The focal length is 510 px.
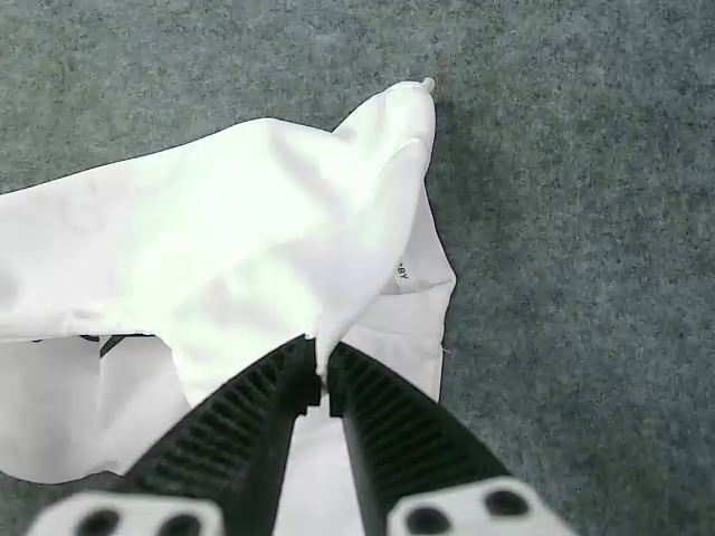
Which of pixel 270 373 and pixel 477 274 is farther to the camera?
pixel 477 274

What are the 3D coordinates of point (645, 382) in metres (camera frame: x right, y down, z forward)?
(0.142, 0.058, 0.246)

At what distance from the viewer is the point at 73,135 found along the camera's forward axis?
28.2 cm

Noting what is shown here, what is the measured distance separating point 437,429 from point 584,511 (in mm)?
207

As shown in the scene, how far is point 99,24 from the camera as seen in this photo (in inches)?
11.03

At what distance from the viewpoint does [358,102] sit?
0.862 feet

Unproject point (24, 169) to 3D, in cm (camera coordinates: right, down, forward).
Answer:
(-18.3, -5.2, 28.5)

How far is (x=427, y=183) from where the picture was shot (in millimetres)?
259

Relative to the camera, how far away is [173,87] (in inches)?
10.82

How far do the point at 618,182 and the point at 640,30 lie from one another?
0.07 m

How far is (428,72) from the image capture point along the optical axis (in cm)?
25.8

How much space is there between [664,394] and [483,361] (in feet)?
0.28

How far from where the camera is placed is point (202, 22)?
273mm

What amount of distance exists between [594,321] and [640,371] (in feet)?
0.10

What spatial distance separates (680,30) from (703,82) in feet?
0.09

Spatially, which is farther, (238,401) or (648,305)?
(648,305)

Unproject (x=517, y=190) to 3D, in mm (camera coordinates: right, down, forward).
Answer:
(83, -35, 253)

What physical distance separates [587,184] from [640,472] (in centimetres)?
14.3

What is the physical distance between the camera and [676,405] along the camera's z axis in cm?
24.5

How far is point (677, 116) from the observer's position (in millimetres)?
245
